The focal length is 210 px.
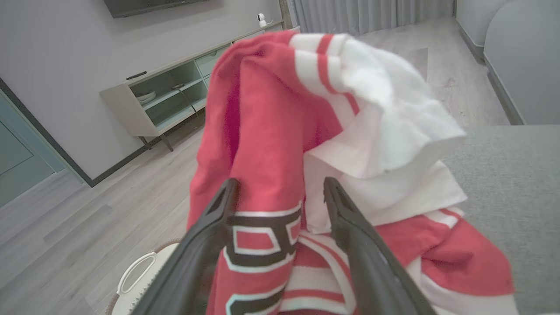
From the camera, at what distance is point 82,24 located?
1265 mm

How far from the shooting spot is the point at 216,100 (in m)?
0.096

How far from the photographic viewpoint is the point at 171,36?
174.9 cm

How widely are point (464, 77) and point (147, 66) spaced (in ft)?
6.989

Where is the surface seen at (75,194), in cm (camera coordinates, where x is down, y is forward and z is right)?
(18.8, 140.5, -139.9)

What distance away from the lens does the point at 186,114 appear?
1.587 metres

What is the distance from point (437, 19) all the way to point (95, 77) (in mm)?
3548

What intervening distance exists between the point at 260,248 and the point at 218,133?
5.4cm

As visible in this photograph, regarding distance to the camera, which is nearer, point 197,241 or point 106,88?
point 197,241

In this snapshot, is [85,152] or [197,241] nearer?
[197,241]

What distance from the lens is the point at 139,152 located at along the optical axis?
5.416 ft

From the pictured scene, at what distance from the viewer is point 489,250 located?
0.106 meters

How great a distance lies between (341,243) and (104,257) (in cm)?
110.0

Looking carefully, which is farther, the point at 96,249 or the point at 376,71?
the point at 96,249

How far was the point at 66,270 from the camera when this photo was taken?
0.832 metres

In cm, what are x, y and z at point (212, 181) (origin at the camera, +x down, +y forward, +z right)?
(0.7, 10.4, -3.3)

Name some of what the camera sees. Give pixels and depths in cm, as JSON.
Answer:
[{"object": "white handled basket", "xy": [140, 276], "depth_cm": 54.4}, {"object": "low cabinet", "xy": [162, 100], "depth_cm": 144.1}, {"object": "garment", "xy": [271, 122], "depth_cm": 8.9}]

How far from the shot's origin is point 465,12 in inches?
61.62
